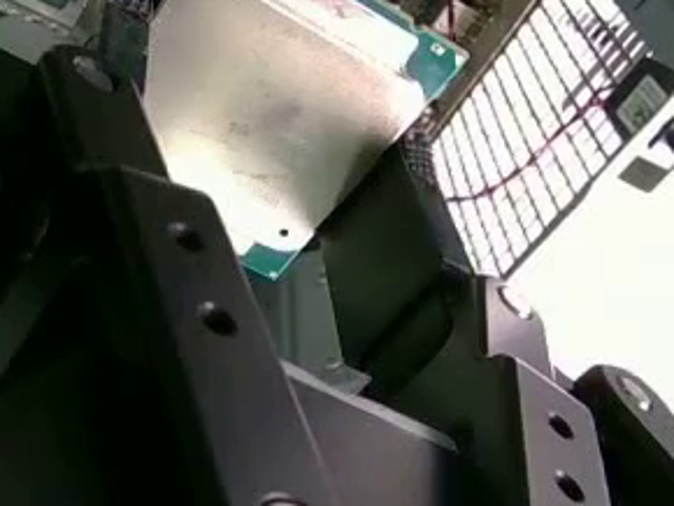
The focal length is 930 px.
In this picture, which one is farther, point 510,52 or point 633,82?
point 510,52

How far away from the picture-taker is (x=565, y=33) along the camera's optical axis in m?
0.29

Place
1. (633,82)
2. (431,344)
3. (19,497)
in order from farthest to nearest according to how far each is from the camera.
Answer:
(633,82) → (431,344) → (19,497)

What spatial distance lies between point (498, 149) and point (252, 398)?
0.23m

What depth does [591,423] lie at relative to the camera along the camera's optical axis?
0.11 m

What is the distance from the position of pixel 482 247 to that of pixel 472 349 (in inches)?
5.97

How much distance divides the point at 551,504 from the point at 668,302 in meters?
0.41

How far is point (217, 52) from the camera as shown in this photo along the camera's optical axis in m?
0.15

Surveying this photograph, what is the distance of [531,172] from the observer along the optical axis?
0.878 ft

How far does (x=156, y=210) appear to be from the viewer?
9.0 cm

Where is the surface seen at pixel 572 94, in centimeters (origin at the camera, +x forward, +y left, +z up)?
(27.3, -6.5, 4.4)

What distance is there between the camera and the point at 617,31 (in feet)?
0.89

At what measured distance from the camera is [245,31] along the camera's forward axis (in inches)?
5.77

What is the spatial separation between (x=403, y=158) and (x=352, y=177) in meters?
0.01

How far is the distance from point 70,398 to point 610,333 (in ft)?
1.44

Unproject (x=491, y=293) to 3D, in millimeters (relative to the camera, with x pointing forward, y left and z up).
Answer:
(130, -21, -6)

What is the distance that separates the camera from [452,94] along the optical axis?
0.34 m

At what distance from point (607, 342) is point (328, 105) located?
0.37 meters

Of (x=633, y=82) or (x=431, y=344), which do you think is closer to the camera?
(x=431, y=344)

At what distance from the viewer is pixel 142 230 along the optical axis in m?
0.09

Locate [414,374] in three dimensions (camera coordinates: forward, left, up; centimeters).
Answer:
(12.8, -1.0, -1.7)

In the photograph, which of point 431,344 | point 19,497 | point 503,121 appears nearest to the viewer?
point 19,497
